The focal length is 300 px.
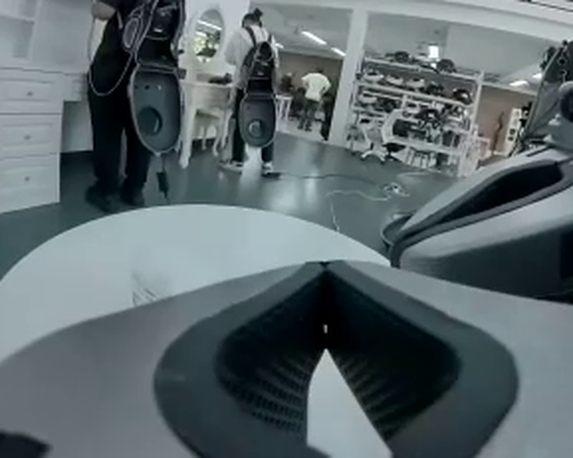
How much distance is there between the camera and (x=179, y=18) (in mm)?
1311

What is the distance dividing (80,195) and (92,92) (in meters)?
0.68

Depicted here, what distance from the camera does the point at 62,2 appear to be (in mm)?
1354

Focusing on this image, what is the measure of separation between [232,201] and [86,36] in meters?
1.62

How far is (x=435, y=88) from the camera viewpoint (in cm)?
409.1

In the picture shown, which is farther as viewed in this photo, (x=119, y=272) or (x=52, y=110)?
(x=52, y=110)

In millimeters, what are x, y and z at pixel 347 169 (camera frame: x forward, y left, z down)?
(3731, -777, -728)

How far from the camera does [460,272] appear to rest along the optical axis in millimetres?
113

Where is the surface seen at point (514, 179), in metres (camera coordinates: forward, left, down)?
(0.135, -0.120, -0.018)

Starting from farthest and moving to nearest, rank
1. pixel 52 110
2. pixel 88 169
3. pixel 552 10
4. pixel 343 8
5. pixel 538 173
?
pixel 343 8 > pixel 552 10 > pixel 88 169 > pixel 52 110 > pixel 538 173

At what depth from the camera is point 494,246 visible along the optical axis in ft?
0.34

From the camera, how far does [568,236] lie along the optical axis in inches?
3.48

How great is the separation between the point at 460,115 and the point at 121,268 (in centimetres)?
501.2

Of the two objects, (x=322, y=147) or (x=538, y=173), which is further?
(x=322, y=147)

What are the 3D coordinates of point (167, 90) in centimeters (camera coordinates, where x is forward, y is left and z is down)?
(148.8, 67.8, -71.9)

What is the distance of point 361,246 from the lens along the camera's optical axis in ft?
1.73

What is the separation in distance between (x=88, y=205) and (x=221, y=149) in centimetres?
185.3

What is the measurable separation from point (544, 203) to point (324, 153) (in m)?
4.37

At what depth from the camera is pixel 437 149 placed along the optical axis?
4447mm

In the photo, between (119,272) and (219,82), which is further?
(219,82)

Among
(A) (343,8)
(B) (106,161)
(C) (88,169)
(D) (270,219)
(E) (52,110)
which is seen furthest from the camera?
(A) (343,8)

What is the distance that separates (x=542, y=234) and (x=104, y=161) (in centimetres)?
190.5

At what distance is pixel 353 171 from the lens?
367.4 cm
